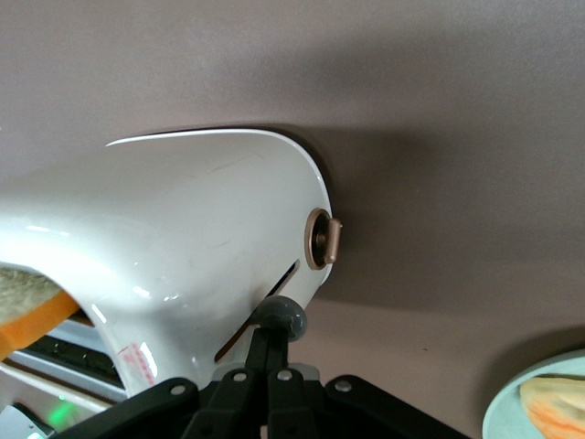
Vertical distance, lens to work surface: 228mm.
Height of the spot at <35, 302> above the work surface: 162mm.
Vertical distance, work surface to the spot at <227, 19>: 0mm.
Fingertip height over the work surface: 129mm.
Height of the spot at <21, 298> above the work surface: 162mm.
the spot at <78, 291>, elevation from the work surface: 163mm.
